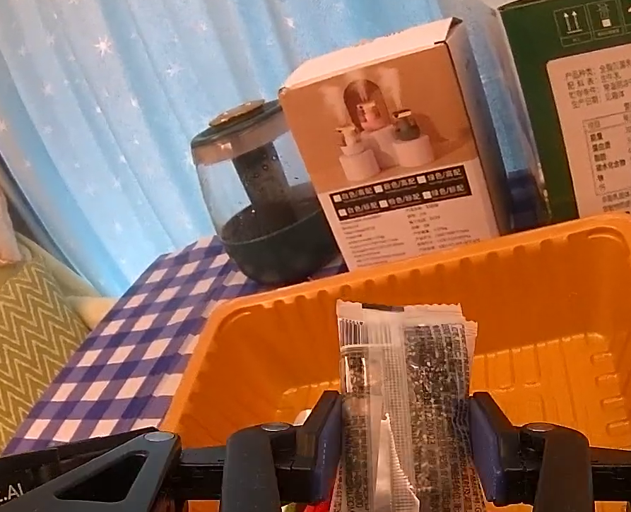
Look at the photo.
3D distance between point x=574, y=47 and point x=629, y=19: 0.036 metres
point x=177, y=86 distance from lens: 0.863 metres
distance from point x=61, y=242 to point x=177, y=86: 0.721 metres
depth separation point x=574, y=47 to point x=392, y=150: 0.147 metres
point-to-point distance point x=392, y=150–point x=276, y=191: 0.153 metres
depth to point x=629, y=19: 0.218 metres
